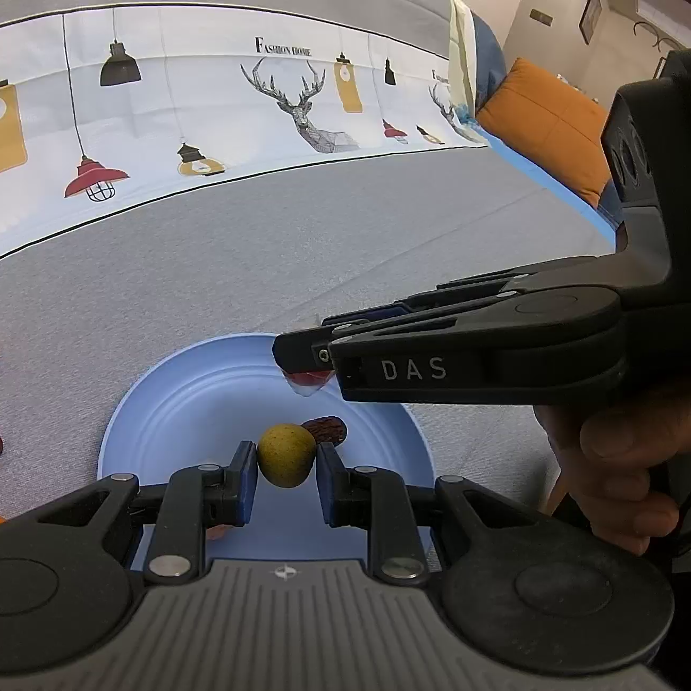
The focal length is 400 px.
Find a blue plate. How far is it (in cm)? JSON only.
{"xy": [219, 392], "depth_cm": 25.6}
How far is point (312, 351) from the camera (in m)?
0.166
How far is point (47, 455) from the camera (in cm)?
20.7
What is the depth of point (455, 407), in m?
0.299
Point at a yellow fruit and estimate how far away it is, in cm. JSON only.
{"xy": [287, 447], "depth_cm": 13.9}
